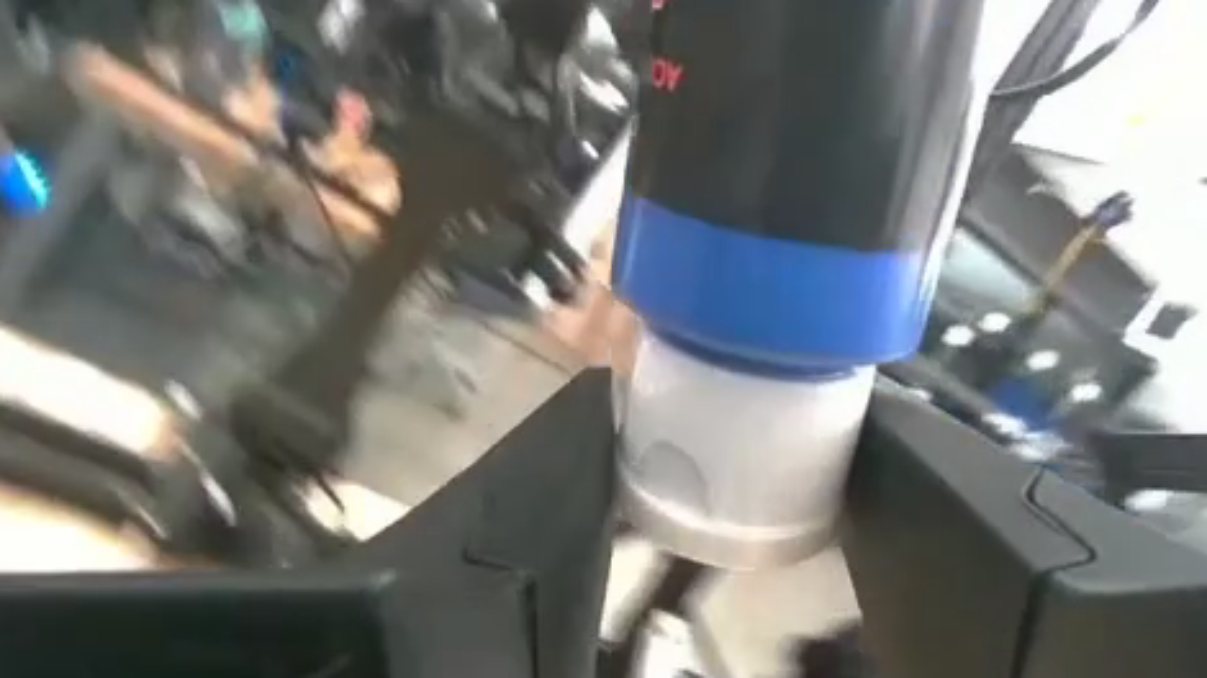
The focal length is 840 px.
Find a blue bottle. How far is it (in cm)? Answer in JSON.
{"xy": [807, 93], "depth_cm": 7.4}
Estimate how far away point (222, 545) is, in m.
0.618
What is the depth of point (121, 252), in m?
2.512
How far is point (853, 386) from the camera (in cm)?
8.7
